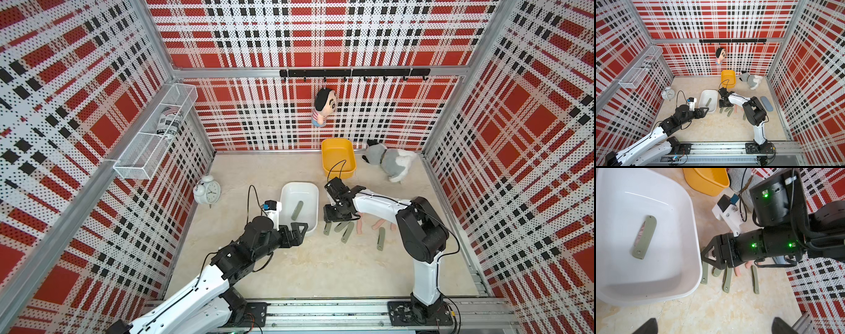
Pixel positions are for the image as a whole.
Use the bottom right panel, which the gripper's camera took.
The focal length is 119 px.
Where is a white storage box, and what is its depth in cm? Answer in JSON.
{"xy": [634, 197], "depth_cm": 27.0}
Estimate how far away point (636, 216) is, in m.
0.26
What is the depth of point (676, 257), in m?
0.28
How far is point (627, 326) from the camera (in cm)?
19.4
